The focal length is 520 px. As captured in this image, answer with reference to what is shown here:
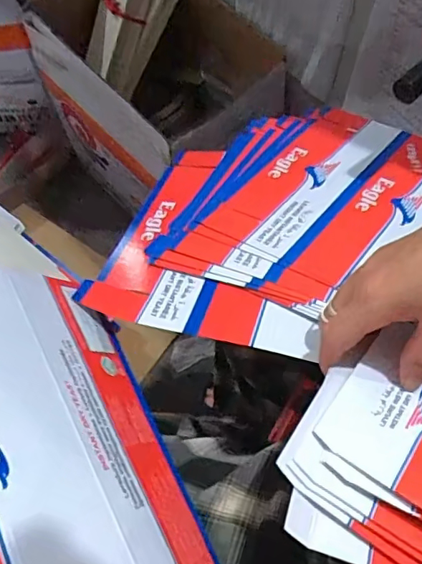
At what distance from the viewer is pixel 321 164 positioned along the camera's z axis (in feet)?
1.61

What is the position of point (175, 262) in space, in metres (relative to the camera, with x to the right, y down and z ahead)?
(-0.029, -0.015, 0.423)

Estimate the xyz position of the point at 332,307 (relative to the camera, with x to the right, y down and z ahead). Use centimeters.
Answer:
(7.9, 1.6, 33.2)

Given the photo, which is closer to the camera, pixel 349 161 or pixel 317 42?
pixel 349 161

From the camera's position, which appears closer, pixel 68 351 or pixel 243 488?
pixel 68 351

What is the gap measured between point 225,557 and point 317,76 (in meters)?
0.68

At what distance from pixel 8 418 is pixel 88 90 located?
2.199 ft

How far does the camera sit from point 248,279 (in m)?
0.40

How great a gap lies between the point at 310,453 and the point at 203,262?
0.18 metres

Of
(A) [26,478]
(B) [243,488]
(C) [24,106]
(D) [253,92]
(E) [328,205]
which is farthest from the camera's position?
(C) [24,106]

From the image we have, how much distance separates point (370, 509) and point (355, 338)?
3.80 inches

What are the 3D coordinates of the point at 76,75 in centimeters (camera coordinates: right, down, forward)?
(-21.1, -32.5, 83.0)

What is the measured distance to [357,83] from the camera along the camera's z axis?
0.72 m

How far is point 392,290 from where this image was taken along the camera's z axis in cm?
28.7

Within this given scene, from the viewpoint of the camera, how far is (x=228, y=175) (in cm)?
50.5

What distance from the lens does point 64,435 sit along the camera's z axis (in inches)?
11.76

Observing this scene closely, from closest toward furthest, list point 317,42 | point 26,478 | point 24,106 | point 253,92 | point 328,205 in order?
point 26,478 → point 328,205 → point 317,42 → point 253,92 → point 24,106

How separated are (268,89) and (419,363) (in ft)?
2.15

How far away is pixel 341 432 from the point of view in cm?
31.0

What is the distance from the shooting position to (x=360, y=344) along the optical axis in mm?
316

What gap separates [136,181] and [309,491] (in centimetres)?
72.9

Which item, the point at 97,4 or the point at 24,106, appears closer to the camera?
the point at 97,4

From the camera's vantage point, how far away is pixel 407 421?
0.31 m
